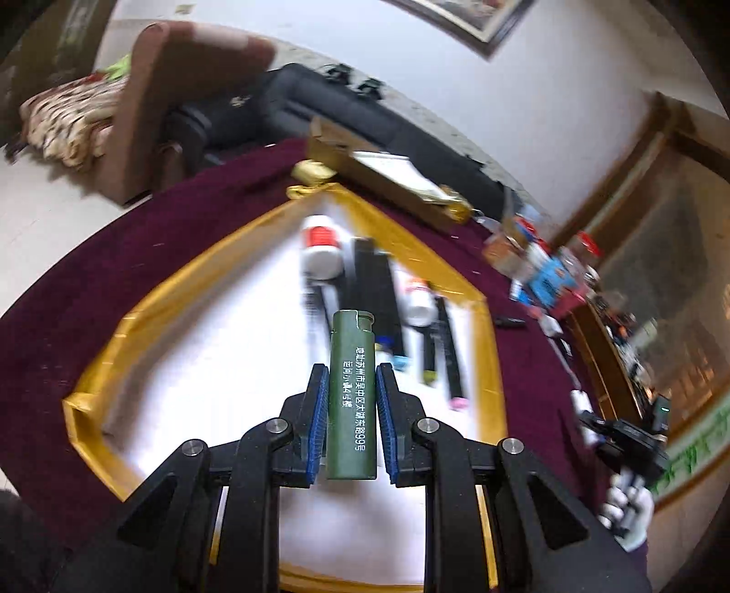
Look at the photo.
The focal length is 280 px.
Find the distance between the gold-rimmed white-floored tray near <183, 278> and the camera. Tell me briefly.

4.8 inches, roughly.

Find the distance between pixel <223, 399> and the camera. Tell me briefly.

5.2 inches, roughly.

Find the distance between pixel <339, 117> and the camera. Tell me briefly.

50.2 inches, roughly.

